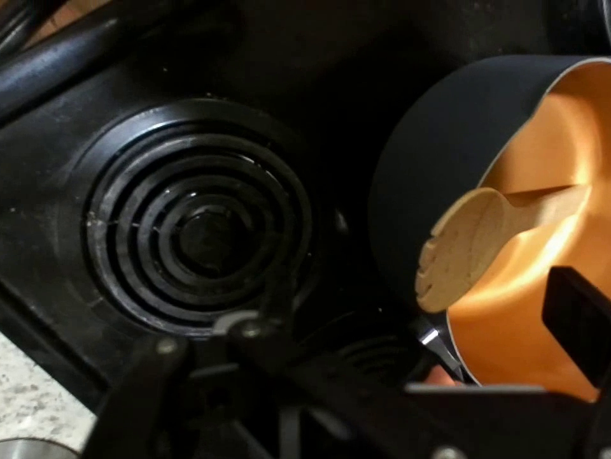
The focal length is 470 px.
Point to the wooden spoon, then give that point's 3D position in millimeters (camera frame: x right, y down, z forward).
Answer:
[463,252], at (81, 12, 235)

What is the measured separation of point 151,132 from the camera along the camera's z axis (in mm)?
292

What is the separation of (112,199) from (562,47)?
0.353 metres

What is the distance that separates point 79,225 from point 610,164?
41.1 centimetres

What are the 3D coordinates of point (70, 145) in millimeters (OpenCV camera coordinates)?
(-139, -50, 285)

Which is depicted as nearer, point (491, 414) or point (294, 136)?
point (491, 414)

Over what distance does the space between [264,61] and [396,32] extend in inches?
3.73

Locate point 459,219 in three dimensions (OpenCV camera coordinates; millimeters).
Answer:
(73, -5, 219)

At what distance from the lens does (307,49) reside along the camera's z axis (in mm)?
305

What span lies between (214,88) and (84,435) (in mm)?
316

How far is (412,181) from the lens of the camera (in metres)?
0.277

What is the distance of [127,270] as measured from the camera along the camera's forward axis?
31.4 centimetres

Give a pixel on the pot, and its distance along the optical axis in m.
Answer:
(428, 146), 0.275 m

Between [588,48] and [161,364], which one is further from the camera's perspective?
[588,48]

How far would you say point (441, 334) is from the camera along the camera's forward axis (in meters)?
0.270

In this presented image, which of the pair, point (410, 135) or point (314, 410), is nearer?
point (314, 410)

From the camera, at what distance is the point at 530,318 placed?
0.408 meters

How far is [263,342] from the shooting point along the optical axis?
0.363ft

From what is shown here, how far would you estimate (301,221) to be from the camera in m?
0.340
